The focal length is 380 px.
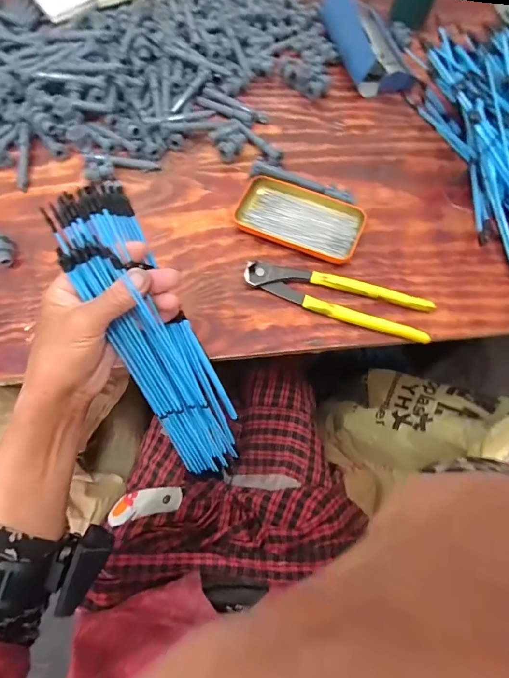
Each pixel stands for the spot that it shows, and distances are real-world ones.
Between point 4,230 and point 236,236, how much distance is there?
0.274 metres

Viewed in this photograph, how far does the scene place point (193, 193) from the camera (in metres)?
0.480

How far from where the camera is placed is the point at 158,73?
52.7 centimetres

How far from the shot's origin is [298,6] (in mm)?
581

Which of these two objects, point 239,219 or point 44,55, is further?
point 44,55

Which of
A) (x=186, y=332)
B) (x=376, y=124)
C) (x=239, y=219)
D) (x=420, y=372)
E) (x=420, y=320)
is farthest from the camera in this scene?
(x=420, y=372)

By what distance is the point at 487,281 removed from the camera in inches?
16.98

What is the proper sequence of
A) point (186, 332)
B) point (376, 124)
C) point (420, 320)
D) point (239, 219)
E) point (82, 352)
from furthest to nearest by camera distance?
point (376, 124)
point (239, 219)
point (420, 320)
point (186, 332)
point (82, 352)

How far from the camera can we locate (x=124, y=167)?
494mm

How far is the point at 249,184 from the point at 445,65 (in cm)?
27.8

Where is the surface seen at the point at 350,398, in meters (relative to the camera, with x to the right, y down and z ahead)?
(0.253, 0.156, 1.002)

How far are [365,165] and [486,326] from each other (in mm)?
252

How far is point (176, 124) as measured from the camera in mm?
489

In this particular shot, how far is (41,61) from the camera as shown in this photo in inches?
20.66

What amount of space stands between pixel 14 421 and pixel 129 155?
36.0cm

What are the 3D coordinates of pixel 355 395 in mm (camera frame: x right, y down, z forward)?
(262, 147, 992)

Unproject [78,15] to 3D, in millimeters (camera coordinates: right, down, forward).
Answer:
(-259, -478, 555)

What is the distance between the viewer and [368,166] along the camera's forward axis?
48.9 cm

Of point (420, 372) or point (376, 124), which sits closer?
point (376, 124)

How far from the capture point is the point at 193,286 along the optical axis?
43.1 cm

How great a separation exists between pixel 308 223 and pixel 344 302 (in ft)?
0.353

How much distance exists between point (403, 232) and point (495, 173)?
116 mm

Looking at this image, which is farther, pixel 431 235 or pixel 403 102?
pixel 403 102
